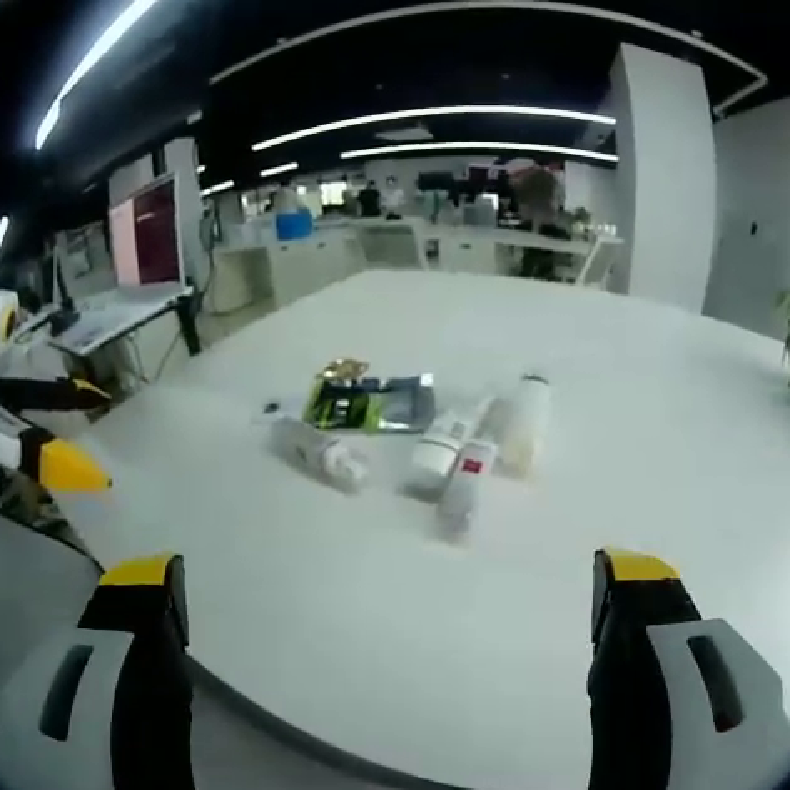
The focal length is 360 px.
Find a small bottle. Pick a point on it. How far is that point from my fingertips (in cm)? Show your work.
Where the fingertips would meet: pixel (417, 547), depth ≈ 12.8 cm
Small bottle: pixel (319, 451), depth ≈ 32.4 cm
Ahead = object depth - fingertip depth = 32.4 - 12.8 = 19.6 cm
Right of the fingertips ≈ -7.5 cm
Down from the fingertips ≈ -1.0 cm
Total distance = √(ahead² + right² + down²) = √(19.6² + (-7.5)² + (-1.0)²) = 21.0 cm
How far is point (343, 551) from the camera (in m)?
0.257
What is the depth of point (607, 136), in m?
2.712
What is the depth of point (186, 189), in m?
3.335
